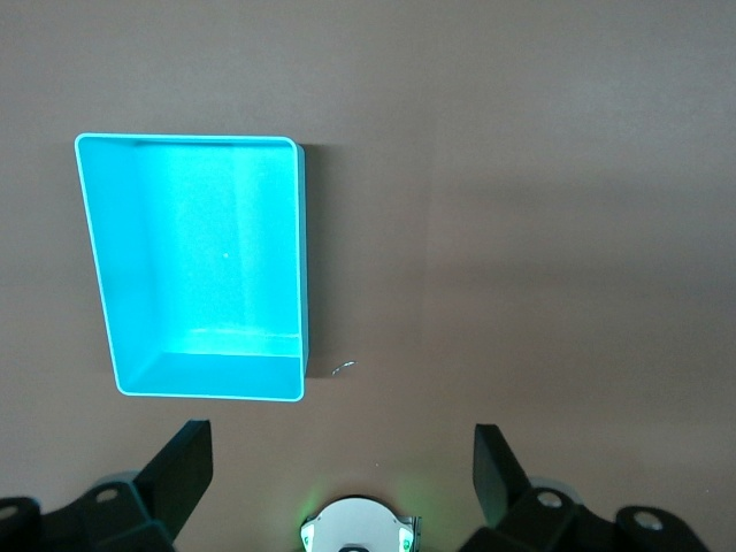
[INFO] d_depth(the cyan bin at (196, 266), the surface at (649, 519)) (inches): 20.6
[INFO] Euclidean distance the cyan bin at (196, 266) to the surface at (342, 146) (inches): 10.3
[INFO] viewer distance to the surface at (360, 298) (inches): 24.8
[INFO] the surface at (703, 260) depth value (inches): 23.9
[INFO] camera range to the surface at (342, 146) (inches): 22.4
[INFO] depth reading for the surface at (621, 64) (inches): 21.0
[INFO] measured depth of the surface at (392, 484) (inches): 28.7
